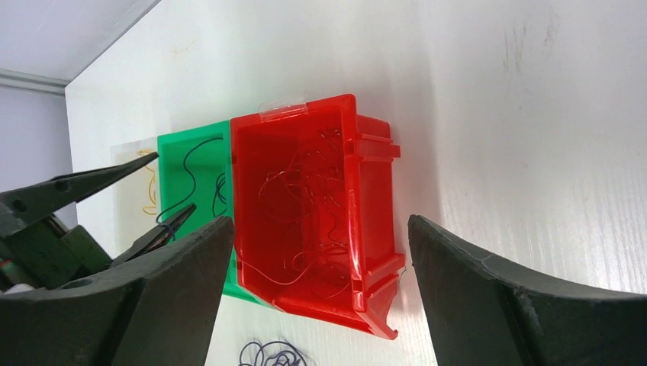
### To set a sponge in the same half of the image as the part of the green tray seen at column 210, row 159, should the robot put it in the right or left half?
left

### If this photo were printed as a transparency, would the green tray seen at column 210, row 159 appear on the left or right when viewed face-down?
right

